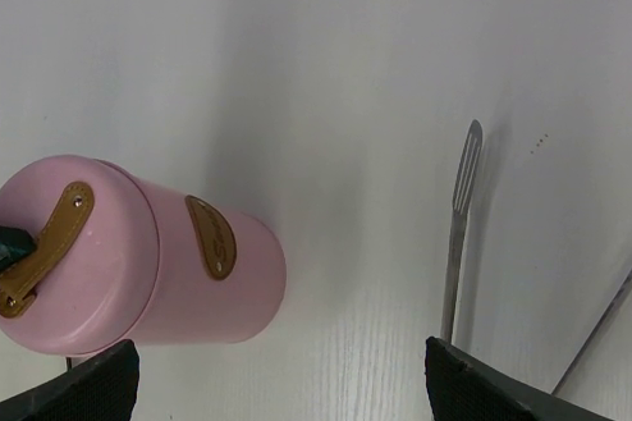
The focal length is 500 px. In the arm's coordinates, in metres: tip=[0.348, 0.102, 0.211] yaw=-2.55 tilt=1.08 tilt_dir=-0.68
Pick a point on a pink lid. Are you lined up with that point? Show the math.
Pink lid: pixel (96, 293)
Where the gripper would land if it went straight down: (434, 348)
Gap right in the picture ≈ -0.124 m
Gap up in the picture ≈ 0.028 m
Picture right, in the arm's axes = (cos(yaw), sin(yaw)) = (cos(-2.55), sin(-2.55)) = (-0.830, -0.558)
Picture up, in the arm's axes = (-sin(yaw), cos(yaw)) = (0.558, -0.830)
Move = gap right × picture right + gap up × picture up = -0.124 × (-0.830, -0.558) + 0.028 × (0.558, -0.830) = (0.119, 0.046) m
New position = tip + move = (0.348, 0.102) + (0.119, 0.046) = (0.467, 0.148) m
Length of the move = √(0.119² + 0.046²) = 0.128 m
Lined up (within 0.02 m)? 0.128 ≥ 0.02, so no
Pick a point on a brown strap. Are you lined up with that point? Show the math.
Brown strap: pixel (19, 280)
Where the gripper would land if it went straight down: (434, 348)
Gap right in the picture ≈ -0.168 m
Gap up in the picture ≈ 0.037 m
Picture right, in the arm's axes = (cos(yaw), sin(yaw)) = (cos(-2.55), sin(-2.55)) = (-0.830, -0.558)
Picture up, in the arm's axes = (-sin(yaw), cos(yaw)) = (0.558, -0.830)
Move = gap right × picture right + gap up × picture up = -0.168 × (-0.830, -0.558) + 0.037 × (0.558, -0.830) = (0.160, 0.063) m
New position = tip + move = (0.348, 0.102) + (0.160, 0.063) = (0.508, 0.165) m
Length of the move = √(0.160² + 0.063²) = 0.172 m
Lined up (within 0.02 m)? 0.172 ≥ 0.02, so no
